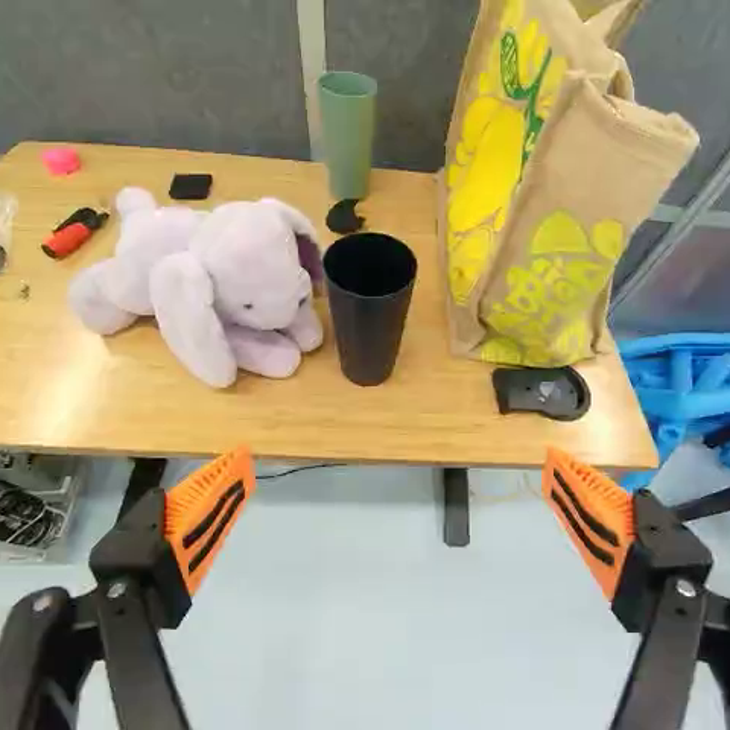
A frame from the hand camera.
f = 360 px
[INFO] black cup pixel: (x=370, y=304)
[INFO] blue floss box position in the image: Blue floss box not found
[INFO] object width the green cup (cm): 7.8
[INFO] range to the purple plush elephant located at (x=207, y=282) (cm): 32.8
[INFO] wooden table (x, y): (x=399, y=429)
